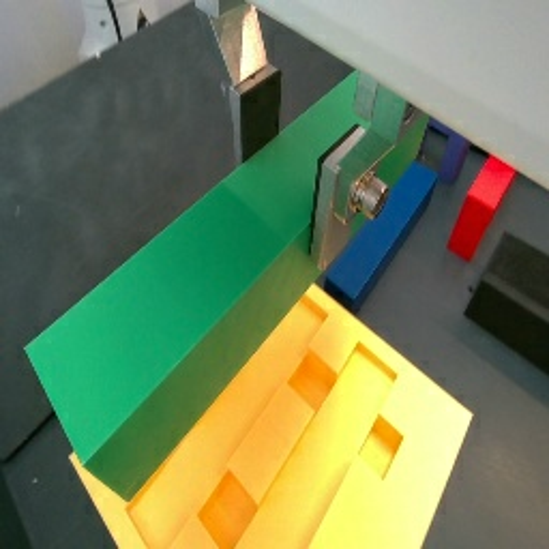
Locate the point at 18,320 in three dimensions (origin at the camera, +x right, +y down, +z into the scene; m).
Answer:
(-0.242, 0.032, 0.322)

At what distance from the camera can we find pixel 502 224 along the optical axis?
1.439ft

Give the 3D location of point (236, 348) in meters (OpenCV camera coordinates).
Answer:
(-0.013, 0.022, 0.138)

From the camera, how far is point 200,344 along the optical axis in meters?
0.115

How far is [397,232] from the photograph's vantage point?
15.31 inches

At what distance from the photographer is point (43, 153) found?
336 millimetres

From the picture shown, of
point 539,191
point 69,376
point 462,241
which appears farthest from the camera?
point 539,191

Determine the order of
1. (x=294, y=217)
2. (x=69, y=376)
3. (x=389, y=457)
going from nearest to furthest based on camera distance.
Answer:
(x=69, y=376)
(x=294, y=217)
(x=389, y=457)

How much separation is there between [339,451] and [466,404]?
14.9cm

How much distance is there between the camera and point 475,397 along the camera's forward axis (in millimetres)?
329

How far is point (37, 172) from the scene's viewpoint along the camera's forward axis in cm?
33.3

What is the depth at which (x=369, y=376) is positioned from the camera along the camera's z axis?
298mm

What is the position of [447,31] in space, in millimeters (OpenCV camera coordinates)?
(29, -29, 53)

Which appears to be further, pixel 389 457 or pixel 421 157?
pixel 421 157

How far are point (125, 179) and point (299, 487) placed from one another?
0.301m

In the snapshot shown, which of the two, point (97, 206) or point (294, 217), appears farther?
point (97, 206)

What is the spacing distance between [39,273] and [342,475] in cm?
31.8

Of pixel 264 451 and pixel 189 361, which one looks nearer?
pixel 189 361

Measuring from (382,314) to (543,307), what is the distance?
0.175 m

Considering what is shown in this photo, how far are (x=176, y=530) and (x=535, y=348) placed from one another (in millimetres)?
356

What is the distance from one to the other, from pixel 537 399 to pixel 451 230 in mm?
178

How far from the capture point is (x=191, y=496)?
258 mm

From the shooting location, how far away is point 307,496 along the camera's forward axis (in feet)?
0.832
